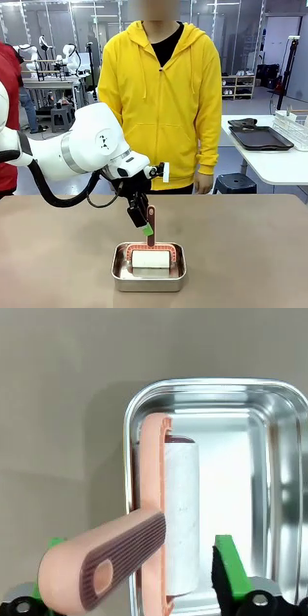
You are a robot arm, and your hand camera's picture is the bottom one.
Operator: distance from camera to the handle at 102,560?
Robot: It's 11.7cm away.
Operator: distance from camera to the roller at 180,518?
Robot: It's 22.0cm away.
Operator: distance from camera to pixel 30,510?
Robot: It's 25.3cm away.
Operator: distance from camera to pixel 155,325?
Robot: It's 26.3cm away.
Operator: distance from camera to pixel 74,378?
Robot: It's 25.6cm away.
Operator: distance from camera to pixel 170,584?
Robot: It's 21.7cm away.
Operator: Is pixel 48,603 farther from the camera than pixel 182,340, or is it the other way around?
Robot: Pixel 182,340, by depth.
